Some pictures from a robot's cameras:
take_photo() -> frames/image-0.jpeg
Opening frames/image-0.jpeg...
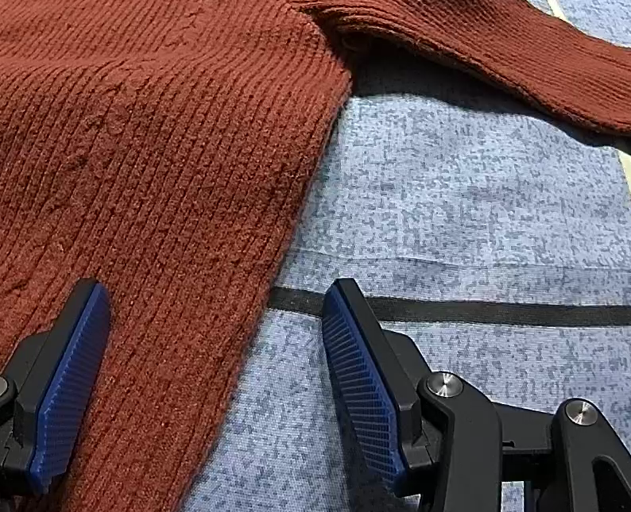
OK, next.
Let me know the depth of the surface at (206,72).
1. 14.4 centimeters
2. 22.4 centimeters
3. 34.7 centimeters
1
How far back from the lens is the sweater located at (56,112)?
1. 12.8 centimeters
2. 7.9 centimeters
1
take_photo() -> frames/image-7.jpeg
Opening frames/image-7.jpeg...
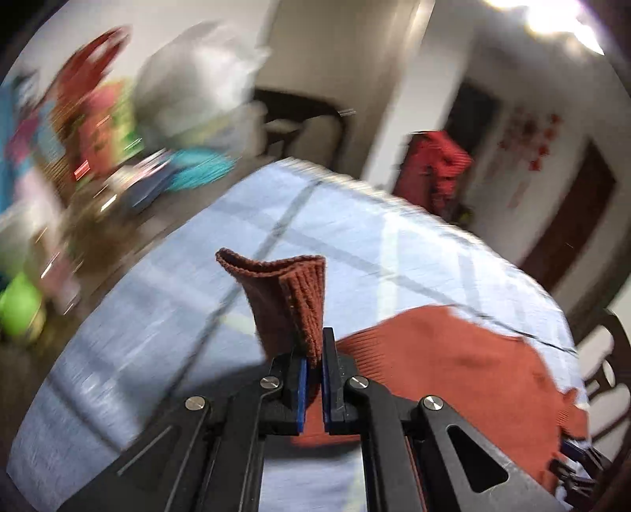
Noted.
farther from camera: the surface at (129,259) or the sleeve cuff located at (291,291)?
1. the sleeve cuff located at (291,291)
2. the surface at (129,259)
2
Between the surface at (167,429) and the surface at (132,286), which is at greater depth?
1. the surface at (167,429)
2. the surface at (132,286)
2
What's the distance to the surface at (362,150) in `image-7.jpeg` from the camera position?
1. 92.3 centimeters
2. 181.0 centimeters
1
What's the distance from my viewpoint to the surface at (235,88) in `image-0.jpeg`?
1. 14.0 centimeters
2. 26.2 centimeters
1
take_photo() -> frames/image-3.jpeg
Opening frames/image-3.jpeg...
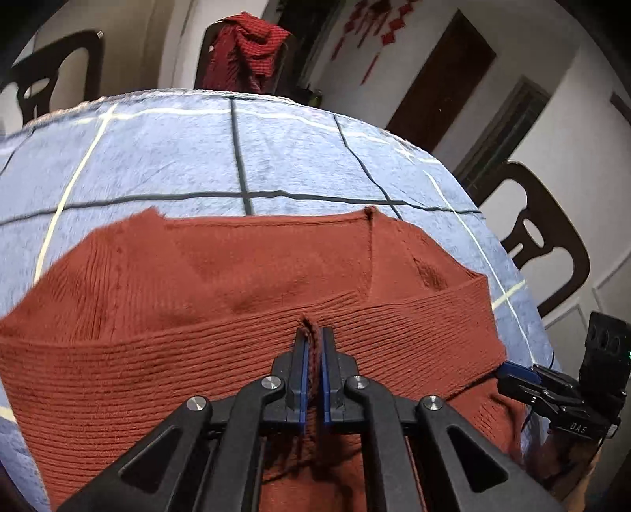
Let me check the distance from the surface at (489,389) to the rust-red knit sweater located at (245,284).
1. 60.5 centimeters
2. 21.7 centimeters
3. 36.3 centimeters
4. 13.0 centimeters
2
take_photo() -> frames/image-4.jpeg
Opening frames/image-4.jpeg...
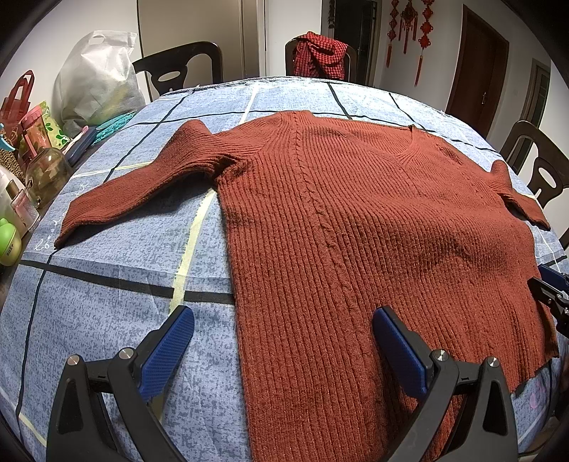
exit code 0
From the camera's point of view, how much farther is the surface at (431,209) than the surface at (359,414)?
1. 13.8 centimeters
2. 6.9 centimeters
2
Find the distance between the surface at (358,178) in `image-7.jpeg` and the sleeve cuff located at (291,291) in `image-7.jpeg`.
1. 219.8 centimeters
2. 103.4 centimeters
2
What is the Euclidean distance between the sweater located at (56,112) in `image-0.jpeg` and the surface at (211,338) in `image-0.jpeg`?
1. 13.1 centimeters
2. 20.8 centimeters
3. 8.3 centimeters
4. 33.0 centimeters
3
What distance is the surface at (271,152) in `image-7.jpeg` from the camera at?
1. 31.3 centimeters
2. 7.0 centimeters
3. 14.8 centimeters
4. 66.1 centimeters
4
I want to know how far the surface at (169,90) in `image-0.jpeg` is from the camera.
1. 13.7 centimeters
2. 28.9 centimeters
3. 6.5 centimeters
1
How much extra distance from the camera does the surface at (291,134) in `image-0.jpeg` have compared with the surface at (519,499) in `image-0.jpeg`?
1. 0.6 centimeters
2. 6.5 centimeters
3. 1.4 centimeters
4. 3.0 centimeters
4
